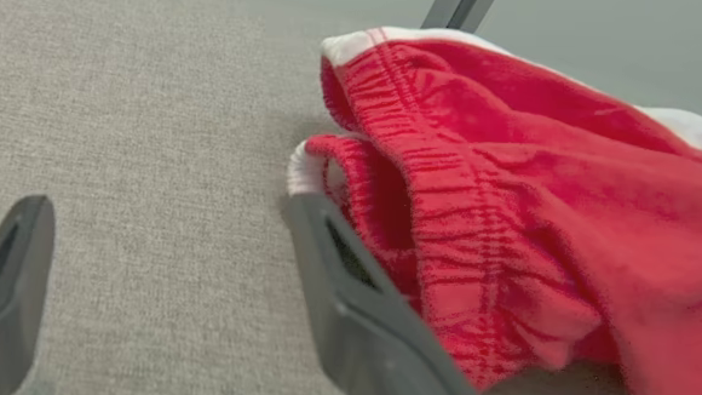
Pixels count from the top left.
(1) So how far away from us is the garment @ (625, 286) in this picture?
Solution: around 15.7 cm
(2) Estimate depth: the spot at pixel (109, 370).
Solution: around 13.9 cm
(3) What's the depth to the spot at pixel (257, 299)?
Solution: around 17.2 cm
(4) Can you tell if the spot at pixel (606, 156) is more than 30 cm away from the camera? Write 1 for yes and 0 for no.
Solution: 0
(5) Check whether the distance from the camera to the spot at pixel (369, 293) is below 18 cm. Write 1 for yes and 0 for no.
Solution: 1
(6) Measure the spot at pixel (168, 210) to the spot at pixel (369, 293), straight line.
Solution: around 11.5 cm
